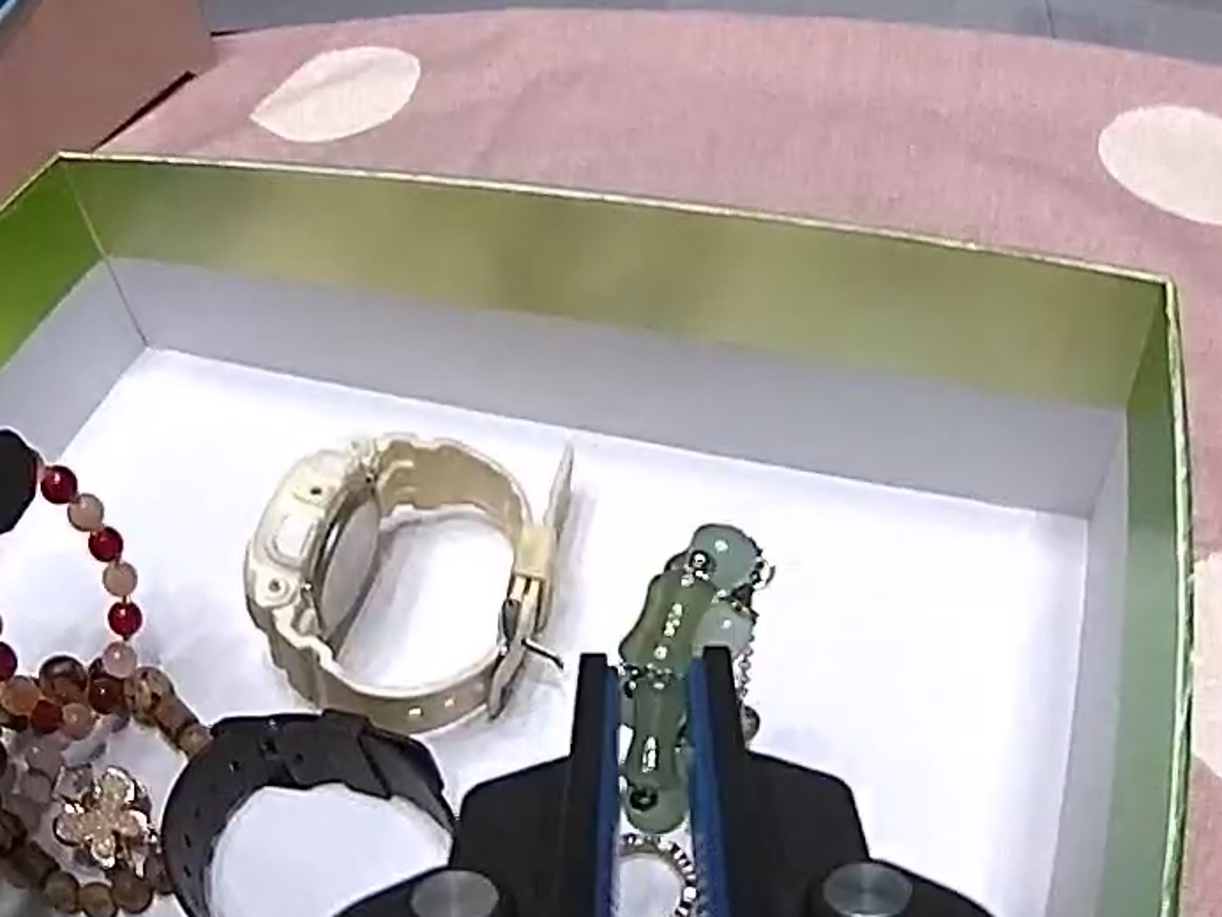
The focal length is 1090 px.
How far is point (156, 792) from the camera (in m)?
0.207
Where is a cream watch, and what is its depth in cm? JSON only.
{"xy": [316, 546], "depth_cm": 20.8}
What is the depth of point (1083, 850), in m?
0.163
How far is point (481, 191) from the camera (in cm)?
22.6
